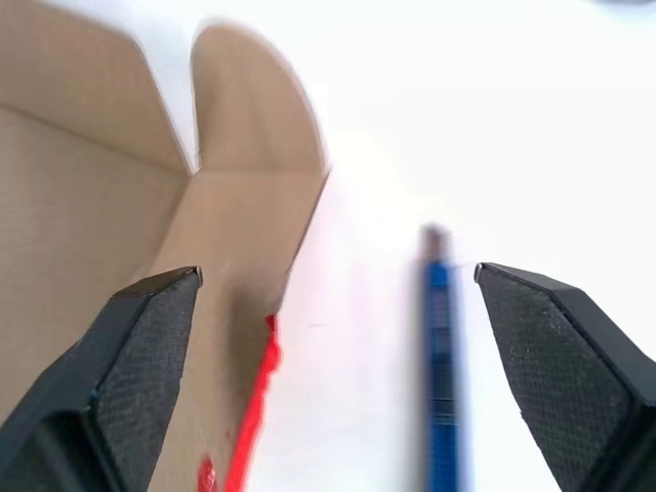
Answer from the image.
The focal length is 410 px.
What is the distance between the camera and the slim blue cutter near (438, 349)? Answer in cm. 17.5 centimeters
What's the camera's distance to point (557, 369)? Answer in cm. 7.1 centimeters
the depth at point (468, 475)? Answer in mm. 154 millimeters
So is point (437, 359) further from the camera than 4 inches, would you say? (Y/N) Y
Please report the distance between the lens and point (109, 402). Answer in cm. 5.8 centimeters
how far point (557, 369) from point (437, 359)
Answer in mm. 107 millimeters
